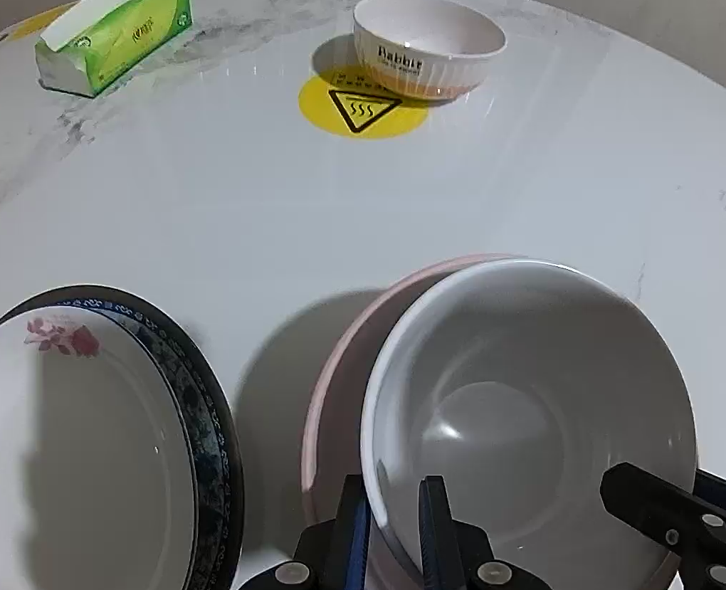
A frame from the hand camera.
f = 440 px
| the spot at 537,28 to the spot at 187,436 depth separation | 27 cm |
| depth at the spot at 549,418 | 16 cm |
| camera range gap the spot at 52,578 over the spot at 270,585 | 8 cm |
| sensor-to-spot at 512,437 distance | 16 cm |
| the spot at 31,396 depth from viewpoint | 18 cm |
